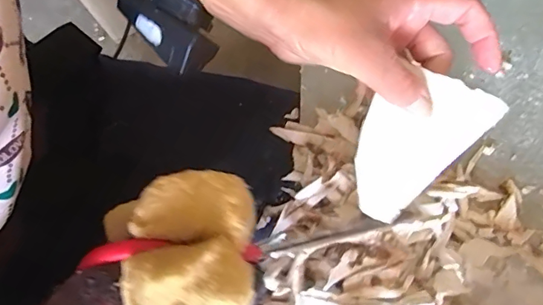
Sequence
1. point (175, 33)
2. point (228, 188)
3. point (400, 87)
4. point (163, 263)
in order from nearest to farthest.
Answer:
point (163, 263), point (228, 188), point (400, 87), point (175, 33)

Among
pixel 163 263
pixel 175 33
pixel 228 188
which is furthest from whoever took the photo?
pixel 175 33

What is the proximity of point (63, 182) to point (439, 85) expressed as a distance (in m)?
0.269

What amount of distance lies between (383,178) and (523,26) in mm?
214

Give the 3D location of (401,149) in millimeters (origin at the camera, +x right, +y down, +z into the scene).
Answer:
(78, -2, 279)

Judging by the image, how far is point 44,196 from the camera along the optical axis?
1.115 ft

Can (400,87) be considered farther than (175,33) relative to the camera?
No

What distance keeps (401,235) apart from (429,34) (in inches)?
4.94

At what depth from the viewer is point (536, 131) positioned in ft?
1.164

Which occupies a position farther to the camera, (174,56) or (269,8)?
(174,56)

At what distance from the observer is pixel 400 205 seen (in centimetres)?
27.7

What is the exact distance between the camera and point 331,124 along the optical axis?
0.363 metres

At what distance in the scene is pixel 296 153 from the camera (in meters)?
0.356

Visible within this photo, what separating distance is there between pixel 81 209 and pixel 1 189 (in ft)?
0.413

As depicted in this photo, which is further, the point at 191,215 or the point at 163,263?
the point at 191,215

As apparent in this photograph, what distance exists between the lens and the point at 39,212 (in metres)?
0.336

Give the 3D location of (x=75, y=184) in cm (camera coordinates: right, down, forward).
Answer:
(-14.5, 2.3, 34.9)

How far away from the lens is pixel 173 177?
23.2 cm

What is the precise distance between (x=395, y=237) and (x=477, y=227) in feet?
0.254

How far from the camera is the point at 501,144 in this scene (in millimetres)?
351

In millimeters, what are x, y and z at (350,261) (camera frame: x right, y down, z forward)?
(47, 65, 286)

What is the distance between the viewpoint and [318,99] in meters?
0.379

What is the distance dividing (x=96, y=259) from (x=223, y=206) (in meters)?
0.068
